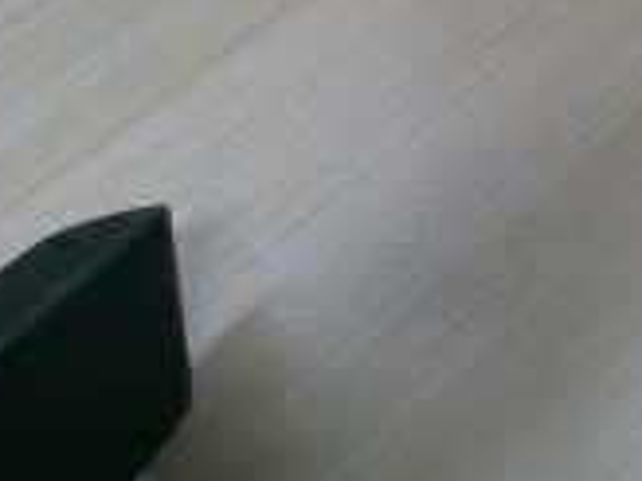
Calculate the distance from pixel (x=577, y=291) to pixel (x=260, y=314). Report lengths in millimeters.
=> Best guess: 38 mm.
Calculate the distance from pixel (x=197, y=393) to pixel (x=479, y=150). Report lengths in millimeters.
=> Best guess: 45 mm.
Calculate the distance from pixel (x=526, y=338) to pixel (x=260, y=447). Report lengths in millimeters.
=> Best guess: 32 mm.
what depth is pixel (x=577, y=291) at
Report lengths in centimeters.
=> Pixel (x=577, y=291) sits about 10 cm away.
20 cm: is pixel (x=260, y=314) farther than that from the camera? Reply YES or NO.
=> NO
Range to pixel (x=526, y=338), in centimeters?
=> The camera is 10 cm from pixel (x=526, y=338).
